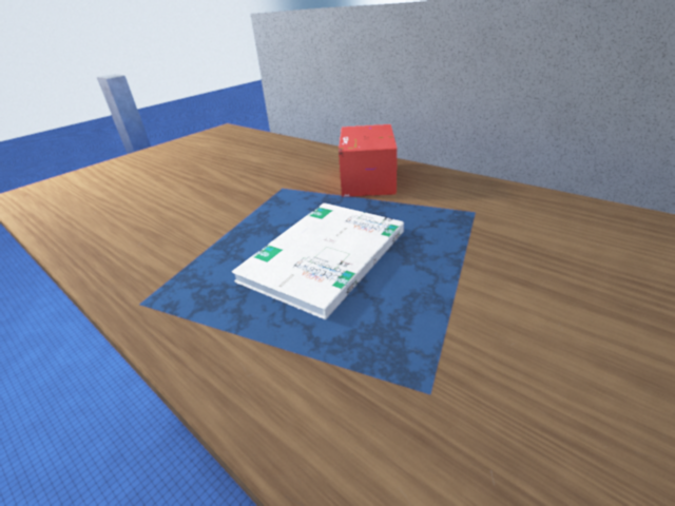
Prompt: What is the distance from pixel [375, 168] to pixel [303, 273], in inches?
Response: 9.8 inches

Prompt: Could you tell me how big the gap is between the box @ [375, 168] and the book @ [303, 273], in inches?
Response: 2.3 inches

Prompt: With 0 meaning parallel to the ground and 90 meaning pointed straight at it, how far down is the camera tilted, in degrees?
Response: 34°

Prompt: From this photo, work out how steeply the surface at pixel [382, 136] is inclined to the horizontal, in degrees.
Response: 0°

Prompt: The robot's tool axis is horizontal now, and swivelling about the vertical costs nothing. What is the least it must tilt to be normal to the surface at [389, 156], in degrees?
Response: 0°

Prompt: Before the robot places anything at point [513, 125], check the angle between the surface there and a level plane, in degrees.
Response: 90°

